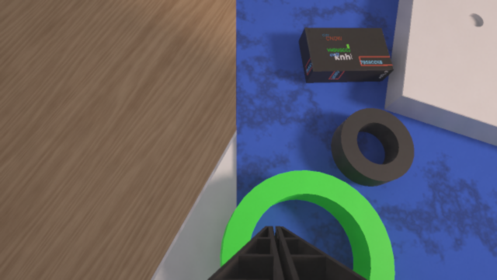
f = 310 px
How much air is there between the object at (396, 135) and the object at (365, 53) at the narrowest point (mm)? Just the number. 32
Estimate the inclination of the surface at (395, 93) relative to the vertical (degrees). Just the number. 0
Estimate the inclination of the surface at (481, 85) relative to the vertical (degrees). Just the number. 90
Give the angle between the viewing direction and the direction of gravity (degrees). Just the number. 21
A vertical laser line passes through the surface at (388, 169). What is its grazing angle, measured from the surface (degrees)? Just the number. 90
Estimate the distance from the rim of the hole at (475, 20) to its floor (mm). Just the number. 4
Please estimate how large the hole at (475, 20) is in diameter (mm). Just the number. 15
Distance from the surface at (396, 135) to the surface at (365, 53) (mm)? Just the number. 71
